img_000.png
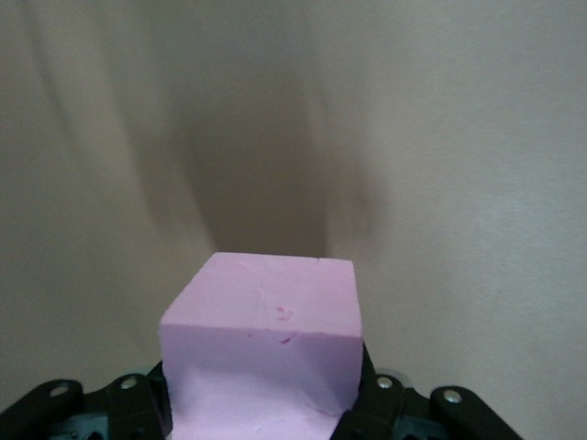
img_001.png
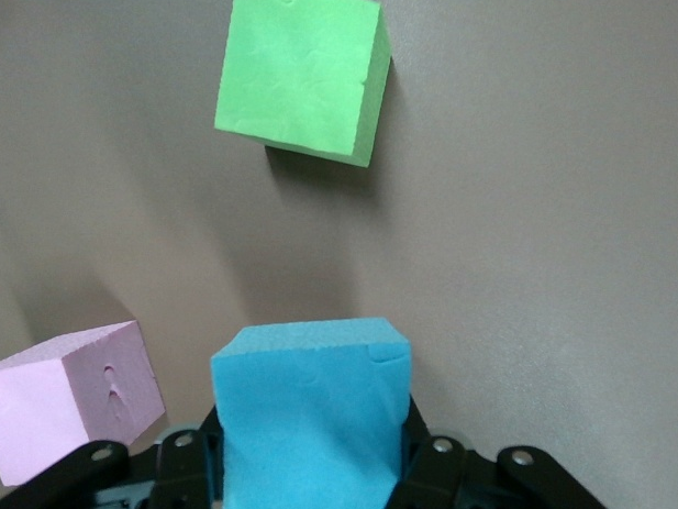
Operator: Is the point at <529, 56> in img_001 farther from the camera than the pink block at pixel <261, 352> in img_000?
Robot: Yep.
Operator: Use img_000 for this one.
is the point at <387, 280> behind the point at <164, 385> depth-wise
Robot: Yep.
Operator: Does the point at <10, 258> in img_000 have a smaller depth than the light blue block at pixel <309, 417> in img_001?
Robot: Nope.
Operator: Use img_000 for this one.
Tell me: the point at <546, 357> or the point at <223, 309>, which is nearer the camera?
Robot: point at <223, 309>
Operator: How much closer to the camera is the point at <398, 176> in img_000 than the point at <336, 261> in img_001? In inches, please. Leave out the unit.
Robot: 2.0
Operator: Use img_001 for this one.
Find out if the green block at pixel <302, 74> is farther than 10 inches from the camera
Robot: Nope.
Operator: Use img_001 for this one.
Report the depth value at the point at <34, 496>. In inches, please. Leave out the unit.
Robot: 3.6
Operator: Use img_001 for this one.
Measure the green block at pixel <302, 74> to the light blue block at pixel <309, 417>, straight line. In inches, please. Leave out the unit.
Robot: 5.0
